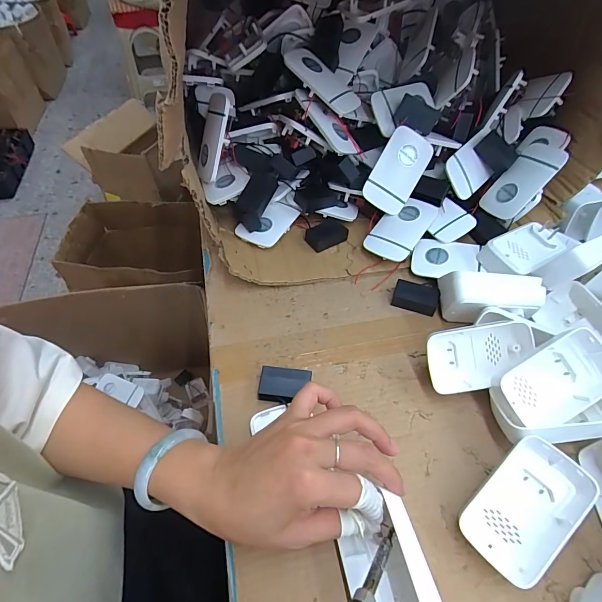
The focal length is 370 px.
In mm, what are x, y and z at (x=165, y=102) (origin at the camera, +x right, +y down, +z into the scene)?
(-99, -145, 271)

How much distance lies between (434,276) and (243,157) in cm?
27.8

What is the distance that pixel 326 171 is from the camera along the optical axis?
51.0cm

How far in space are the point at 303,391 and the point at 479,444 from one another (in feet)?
0.58

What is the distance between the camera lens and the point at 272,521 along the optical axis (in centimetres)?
23.2

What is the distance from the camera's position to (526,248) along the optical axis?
1.377ft

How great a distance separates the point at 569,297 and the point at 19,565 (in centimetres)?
50.6

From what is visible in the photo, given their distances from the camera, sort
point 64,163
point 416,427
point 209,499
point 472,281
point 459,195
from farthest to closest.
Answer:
point 64,163 > point 459,195 > point 472,281 > point 416,427 > point 209,499

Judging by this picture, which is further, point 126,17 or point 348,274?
point 126,17

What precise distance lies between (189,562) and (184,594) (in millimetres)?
28

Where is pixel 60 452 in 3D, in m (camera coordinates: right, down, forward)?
(-0.192, 0.121, 0.296)

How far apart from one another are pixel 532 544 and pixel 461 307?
0.672 feet

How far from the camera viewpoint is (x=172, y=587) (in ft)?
1.33

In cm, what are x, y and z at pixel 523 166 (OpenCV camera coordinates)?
(27.7, -16.7, 46.3)

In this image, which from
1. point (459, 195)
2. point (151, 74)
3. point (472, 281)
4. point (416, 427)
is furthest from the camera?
point (151, 74)

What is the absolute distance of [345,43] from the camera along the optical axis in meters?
0.48

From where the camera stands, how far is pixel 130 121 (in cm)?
156.3

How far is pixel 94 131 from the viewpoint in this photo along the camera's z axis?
1.50m

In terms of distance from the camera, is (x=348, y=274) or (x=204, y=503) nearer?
(x=204, y=503)

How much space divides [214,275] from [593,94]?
0.50 m

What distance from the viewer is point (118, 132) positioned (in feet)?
5.12

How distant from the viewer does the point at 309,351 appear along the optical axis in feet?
1.28
